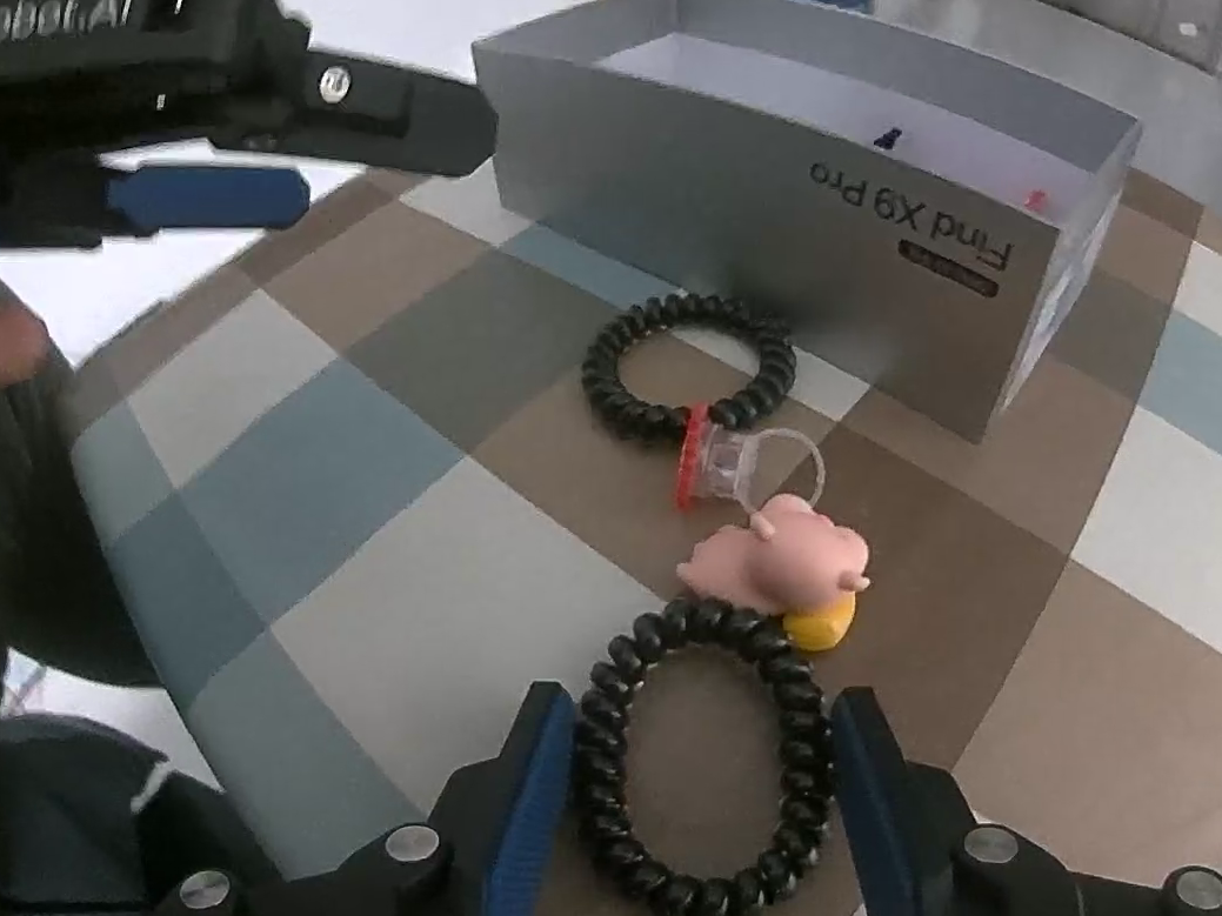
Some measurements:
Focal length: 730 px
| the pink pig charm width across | 1.9 centimeters |
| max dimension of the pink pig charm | 2.7 centimeters |
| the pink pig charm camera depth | 12.6 centimeters |
